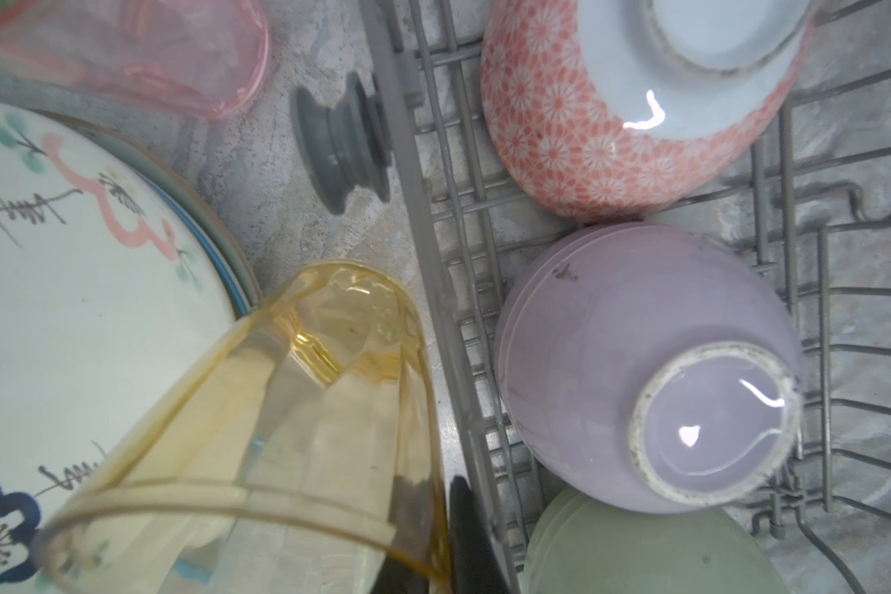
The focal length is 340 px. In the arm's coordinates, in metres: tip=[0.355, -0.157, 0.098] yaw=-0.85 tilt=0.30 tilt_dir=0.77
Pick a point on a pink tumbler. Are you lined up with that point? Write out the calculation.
Pink tumbler: pixel (170, 53)
Going straight down, the gripper lands at: (437, 474)
Gap right in the image ≈ -0.080 m
Gap up in the image ≈ 0.120 m
Image right, in the arm's axes = (cos(yaw), sin(yaw)) = (cos(-0.85), sin(-0.85)) = (0.660, -0.751)
Image up, in the arm's axes = (-sin(yaw), cos(yaw)) = (0.751, 0.660)
Move = gap right × image right + gap up × image up = -0.080 × (0.660, -0.751) + 0.120 × (0.751, 0.660) = (0.037, 0.139) m
New position = tip + move = (0.355, -0.157) + (0.037, 0.139) = (0.392, -0.018) m
Length of the move = √(0.037² + 0.139²) = 0.144 m
Lined up (within 0.02 m)? 0.144 ≥ 0.02, so no
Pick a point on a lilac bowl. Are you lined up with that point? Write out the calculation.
Lilac bowl: pixel (649, 354)
Going straight down, the gripper lands at: (437, 474)
Gap right in the image ≈ 0.065 m
Gap up in the image ≈ 0.035 m
Image right, in the arm's axes = (cos(yaw), sin(yaw)) = (cos(-0.85), sin(-0.85)) = (0.660, -0.751)
Image up, in the arm's axes = (-sin(yaw), cos(yaw)) = (0.751, 0.660)
Move = gap right × image right + gap up × image up = 0.065 × (0.660, -0.751) + 0.035 × (0.751, 0.660) = (0.069, -0.026) m
New position = tip + move = (0.355, -0.157) + (0.069, -0.026) = (0.424, -0.183) m
Length of the move = √(0.069² + (-0.026)²) = 0.074 m
Lined up (within 0.02 m)? 0.074 ≥ 0.02, so no
